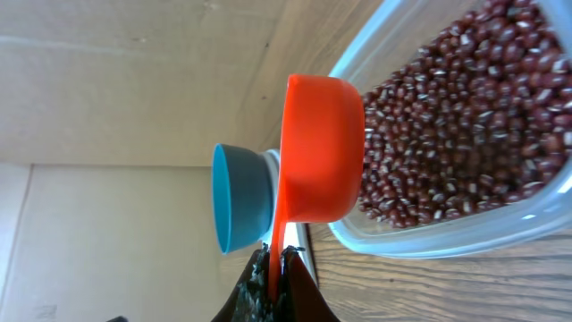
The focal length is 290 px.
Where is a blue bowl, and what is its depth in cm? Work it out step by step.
Pixel: (241, 177)
Opposite edges: (237, 147), (246, 245)
Size in the image = √((246 - 237)² + (245 - 147)²) = 98 px
Actual size ≈ 13.7 cm
Depth = focal length · actual size / size in the image = 290 · 13.7 / 98 = 40.5 cm
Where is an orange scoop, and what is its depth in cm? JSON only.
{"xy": [323, 119], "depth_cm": 10.2}
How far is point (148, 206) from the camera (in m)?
1.093
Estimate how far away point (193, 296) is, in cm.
109.6
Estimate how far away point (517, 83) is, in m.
0.120
